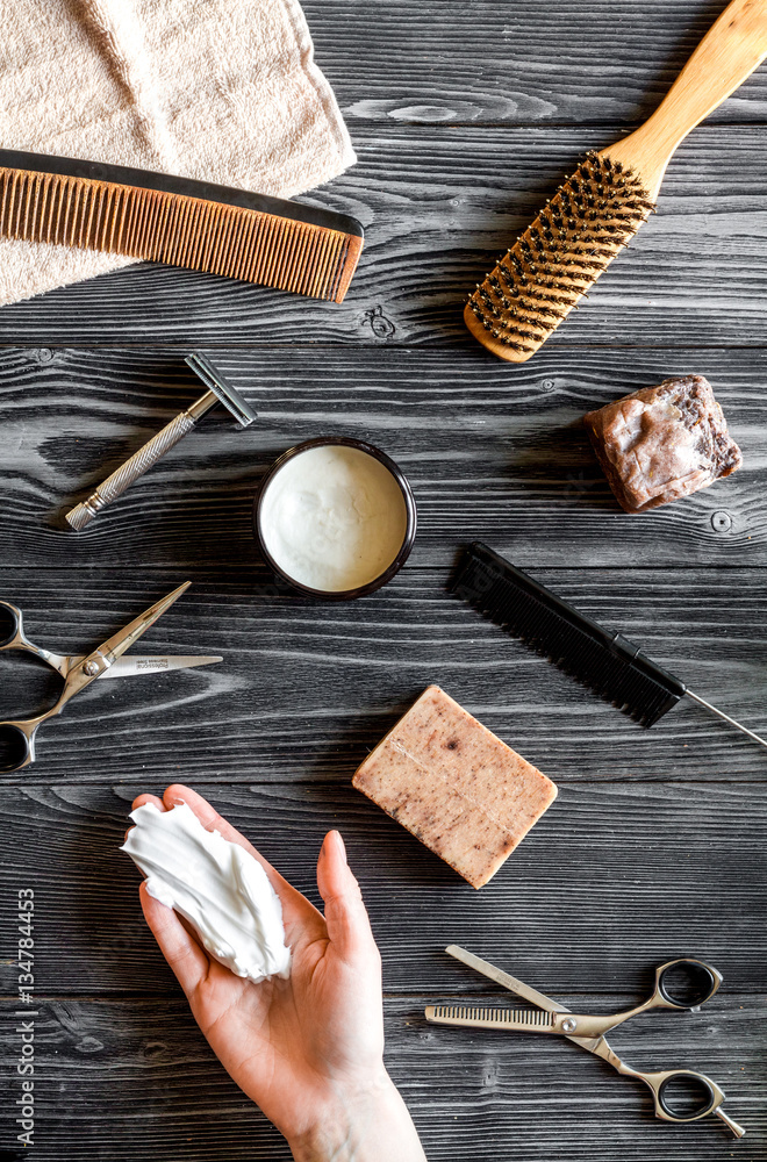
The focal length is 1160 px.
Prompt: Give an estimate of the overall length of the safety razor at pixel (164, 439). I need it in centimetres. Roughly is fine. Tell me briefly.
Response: close to 11 cm

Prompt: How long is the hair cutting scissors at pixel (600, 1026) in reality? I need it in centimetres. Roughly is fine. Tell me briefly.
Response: Looks like 16 cm.

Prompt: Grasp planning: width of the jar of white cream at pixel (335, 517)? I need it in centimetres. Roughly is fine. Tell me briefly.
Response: Around 8 cm, I'd say.

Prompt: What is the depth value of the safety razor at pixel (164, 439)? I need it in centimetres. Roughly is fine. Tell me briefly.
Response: Looks like 60 cm.

